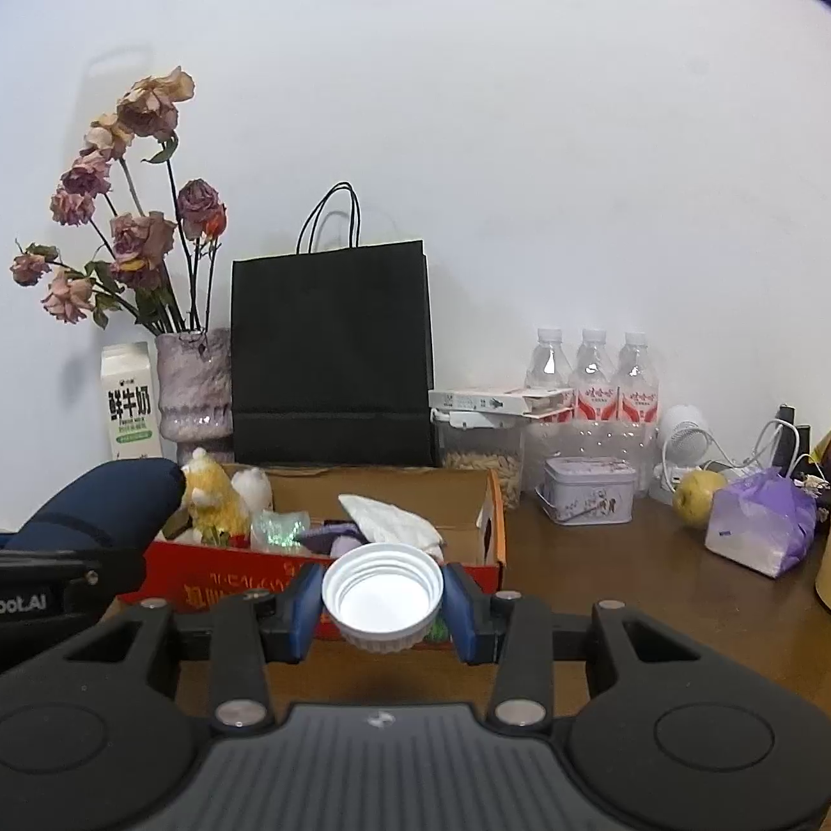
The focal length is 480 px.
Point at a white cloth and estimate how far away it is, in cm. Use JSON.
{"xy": [392, 518], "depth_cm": 37.2}
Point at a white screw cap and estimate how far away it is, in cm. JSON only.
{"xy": [382, 592], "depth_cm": 13.2}
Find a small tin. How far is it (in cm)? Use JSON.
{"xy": [590, 489], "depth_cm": 50.2}
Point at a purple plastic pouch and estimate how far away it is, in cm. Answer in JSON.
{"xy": [759, 521], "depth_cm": 35.0}
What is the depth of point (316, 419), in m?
0.567
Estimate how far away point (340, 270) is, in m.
0.523
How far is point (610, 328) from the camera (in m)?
0.580
